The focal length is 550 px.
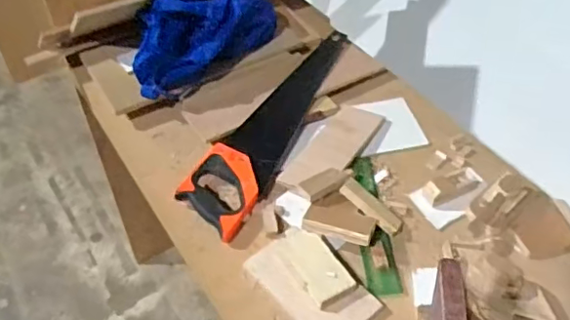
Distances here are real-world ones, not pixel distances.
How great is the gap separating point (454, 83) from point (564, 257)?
0.717 m

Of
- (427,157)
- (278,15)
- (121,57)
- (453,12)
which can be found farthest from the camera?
(453,12)

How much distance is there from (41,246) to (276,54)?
119.2 centimetres

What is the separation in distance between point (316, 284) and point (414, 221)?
0.656ft

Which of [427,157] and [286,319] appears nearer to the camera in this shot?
[286,319]

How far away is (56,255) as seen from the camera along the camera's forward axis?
68.17 inches

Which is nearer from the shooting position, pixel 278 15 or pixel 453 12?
pixel 278 15

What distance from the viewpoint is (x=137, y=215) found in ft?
5.503

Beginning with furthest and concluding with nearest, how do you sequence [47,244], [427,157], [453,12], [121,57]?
[47,244] > [453,12] > [121,57] > [427,157]

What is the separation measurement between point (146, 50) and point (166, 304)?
93.8cm

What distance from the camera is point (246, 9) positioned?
1.013 metres

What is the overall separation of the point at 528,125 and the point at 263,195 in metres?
0.807

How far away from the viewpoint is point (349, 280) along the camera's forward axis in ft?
2.455

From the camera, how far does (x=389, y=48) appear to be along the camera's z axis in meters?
1.529

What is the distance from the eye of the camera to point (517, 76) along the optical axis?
52.81 inches

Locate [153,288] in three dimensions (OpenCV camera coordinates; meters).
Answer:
(-0.403, 0.394, 1.699)

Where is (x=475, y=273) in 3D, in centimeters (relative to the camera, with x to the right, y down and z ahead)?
(26.5, 15.8, 76.9)

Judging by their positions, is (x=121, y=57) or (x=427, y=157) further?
(x=121, y=57)

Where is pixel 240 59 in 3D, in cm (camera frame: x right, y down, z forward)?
(-8.3, -18.9, 103.5)

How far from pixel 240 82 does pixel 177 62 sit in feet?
0.397

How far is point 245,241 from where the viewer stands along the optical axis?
0.822m

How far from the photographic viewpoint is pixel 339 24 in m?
1.631

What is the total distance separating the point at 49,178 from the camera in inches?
76.59
